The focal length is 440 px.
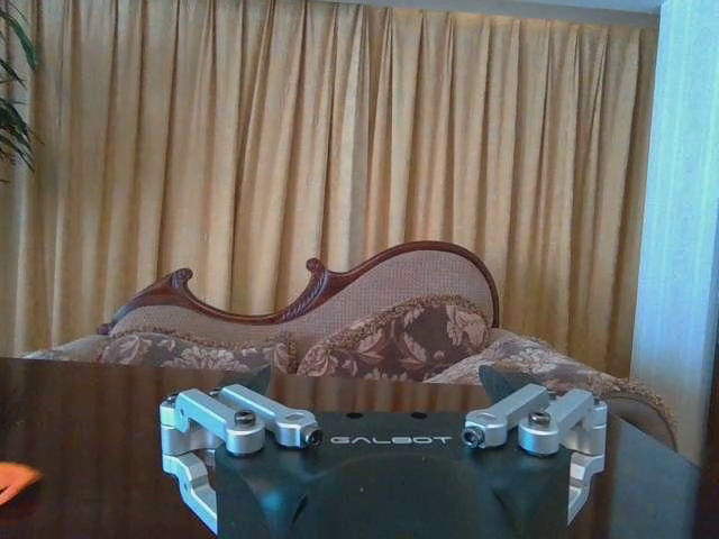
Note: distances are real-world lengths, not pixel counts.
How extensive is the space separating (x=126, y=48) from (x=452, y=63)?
1.740 metres

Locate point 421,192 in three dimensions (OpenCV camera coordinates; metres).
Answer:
(0.373, -0.440, 2.426)

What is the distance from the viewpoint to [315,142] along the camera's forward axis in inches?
92.80

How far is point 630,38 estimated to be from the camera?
2419 millimetres

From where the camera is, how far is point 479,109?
2.408 metres

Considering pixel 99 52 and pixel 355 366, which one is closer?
pixel 355 366

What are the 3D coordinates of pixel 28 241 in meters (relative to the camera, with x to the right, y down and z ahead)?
(-1.727, -0.161, 2.311)

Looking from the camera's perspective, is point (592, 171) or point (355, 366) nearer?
point (355, 366)

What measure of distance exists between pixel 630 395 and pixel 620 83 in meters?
2.111

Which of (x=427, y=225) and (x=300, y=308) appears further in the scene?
(x=427, y=225)

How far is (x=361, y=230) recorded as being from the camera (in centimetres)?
238.6

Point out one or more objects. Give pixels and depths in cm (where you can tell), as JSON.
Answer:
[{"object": "table", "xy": [90, 416], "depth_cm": 50.3}, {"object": "orange scrap", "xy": [14, 480]}]

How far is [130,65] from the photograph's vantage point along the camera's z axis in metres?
2.301

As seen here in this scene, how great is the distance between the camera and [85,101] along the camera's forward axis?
2301 mm

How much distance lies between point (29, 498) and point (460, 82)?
8.321ft

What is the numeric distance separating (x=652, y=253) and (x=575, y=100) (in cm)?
98.5

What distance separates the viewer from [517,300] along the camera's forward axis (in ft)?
8.087

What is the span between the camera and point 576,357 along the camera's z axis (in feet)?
8.035
